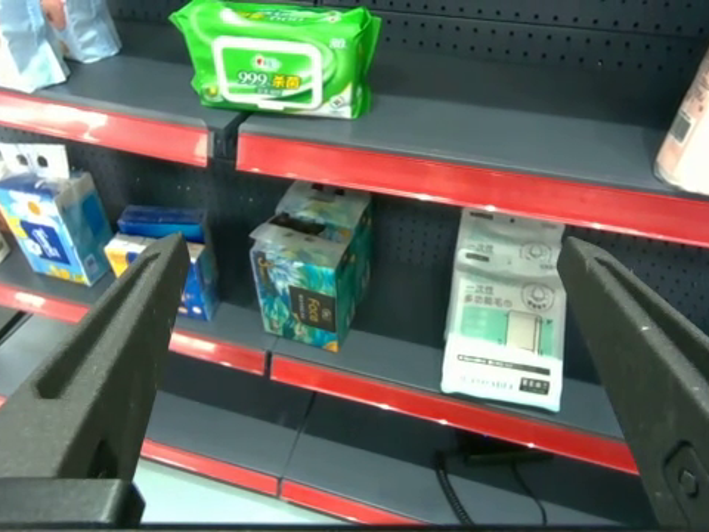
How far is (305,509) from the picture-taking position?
39.11 inches

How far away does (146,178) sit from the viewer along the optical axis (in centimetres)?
92.5

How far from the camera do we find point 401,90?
23.50 inches

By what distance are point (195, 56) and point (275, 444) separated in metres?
0.77

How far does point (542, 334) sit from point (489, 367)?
0.10 m

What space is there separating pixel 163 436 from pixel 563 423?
0.76 metres

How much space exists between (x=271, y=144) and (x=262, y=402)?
0.71 meters

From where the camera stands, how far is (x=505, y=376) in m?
0.70

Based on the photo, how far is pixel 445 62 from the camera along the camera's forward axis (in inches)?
26.16

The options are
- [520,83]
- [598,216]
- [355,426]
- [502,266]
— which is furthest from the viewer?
[355,426]

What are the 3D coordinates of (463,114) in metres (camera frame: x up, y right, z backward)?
(0.170, 0.123, -0.551)

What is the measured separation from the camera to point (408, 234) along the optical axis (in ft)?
2.86

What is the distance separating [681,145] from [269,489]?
0.89 metres

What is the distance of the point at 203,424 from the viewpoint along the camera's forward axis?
1.01m

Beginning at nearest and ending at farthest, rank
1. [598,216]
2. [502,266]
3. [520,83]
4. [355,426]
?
1. [598,216]
2. [520,83]
3. [502,266]
4. [355,426]

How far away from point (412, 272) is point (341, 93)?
0.44 meters

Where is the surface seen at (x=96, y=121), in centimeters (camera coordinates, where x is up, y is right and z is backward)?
(16.2, -28.9, -53.8)

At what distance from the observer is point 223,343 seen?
2.524 feet

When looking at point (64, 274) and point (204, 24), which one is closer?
point (204, 24)

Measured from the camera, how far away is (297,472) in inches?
37.62

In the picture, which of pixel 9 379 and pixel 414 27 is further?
pixel 9 379

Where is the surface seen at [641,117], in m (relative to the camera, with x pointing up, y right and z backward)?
(0.169, 0.327, -0.559)
